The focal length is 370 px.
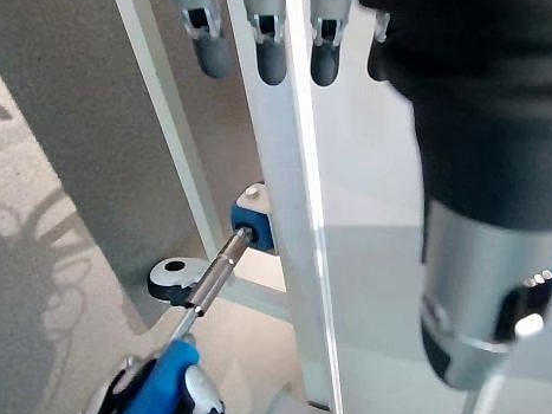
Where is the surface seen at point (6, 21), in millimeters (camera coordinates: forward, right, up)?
(471, -319, 221)

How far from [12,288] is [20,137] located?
20.4 centimetres

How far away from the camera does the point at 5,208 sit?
0.52 m

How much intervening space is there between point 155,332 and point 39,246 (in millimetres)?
296

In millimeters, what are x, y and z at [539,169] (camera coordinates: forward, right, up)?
(53, 40, 6)

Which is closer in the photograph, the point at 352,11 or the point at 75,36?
the point at 352,11

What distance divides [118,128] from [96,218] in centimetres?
14.6

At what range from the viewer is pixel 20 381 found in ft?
1.90

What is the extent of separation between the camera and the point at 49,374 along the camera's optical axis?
2.006ft

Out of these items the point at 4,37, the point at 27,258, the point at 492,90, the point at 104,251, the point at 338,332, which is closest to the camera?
the point at 492,90

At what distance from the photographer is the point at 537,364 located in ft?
0.69

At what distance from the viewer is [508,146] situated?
0.171ft

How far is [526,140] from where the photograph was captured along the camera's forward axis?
1.99 inches

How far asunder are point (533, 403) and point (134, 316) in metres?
0.65

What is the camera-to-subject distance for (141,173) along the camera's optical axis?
0.66 meters

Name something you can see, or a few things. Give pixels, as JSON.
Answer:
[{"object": "white frame rail", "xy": [289, 193]}]

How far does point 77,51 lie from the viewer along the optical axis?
1.769ft

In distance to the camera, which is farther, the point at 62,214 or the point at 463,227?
the point at 62,214
